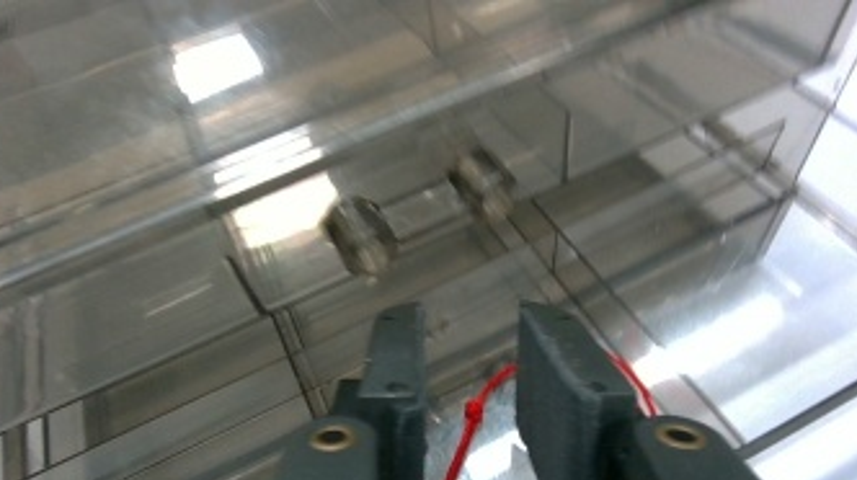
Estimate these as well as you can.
Input: Not the length, the width: how wide is the round drawer knob in m?
Output: 0.010 meters, roughly.
Input: What's the depth to the round drawer knob in m?
Output: The round drawer knob sits about 0.101 meters away.
